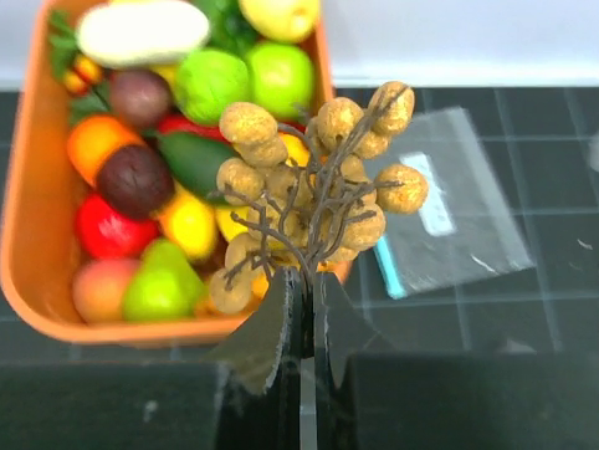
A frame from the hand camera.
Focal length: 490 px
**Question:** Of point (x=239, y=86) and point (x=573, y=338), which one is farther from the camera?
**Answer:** Point (x=573, y=338)

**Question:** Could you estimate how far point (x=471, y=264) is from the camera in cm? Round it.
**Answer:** 57 cm

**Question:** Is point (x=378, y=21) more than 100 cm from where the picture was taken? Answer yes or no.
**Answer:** No

